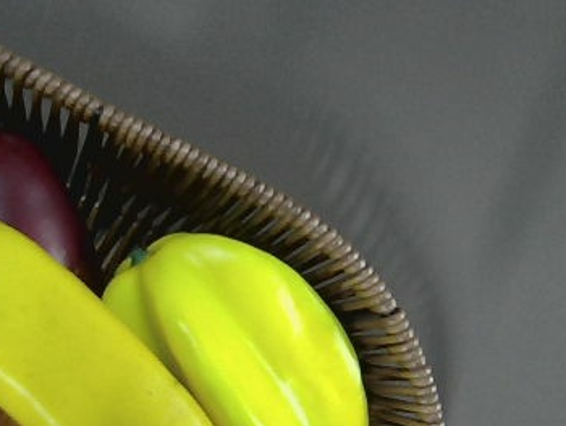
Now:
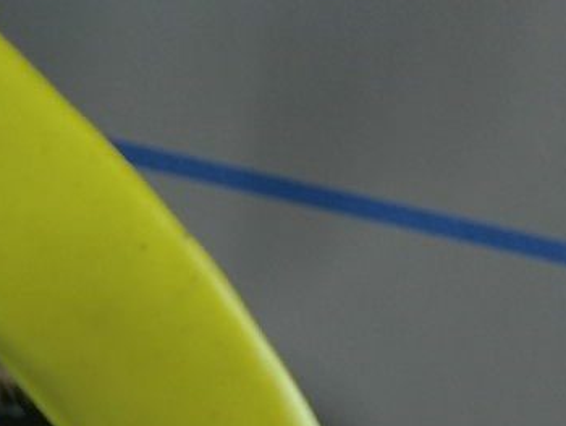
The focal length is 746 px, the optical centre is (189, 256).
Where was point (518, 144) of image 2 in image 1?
out of view
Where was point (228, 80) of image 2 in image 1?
out of view
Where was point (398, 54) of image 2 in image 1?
out of view
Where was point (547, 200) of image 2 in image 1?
out of view
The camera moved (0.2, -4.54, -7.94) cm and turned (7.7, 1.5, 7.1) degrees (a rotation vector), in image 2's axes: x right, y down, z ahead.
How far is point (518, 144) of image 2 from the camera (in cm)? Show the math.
Same point in image 1: out of view, so can't triangulate
Estimated depth ≈ 33.3 cm
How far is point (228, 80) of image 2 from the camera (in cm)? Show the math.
Same point in image 1: out of view, so can't triangulate
Estimated depth ≈ 33.1 cm
